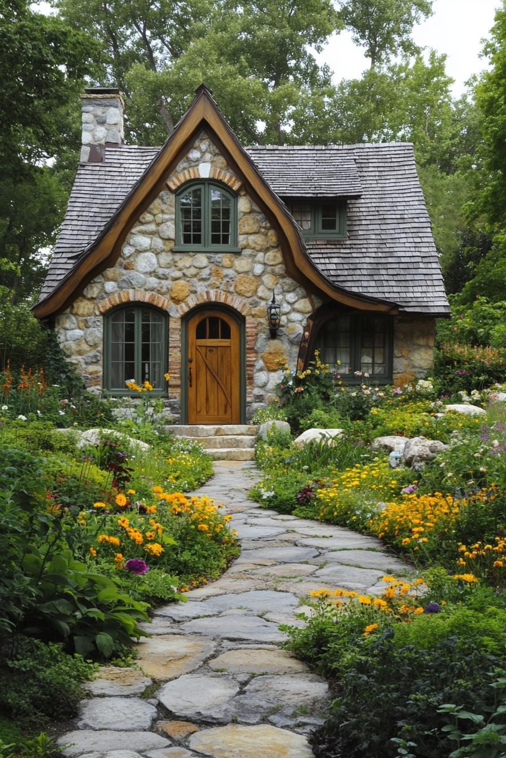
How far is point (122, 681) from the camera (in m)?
3.713
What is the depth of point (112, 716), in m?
3.352
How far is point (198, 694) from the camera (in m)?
3.562
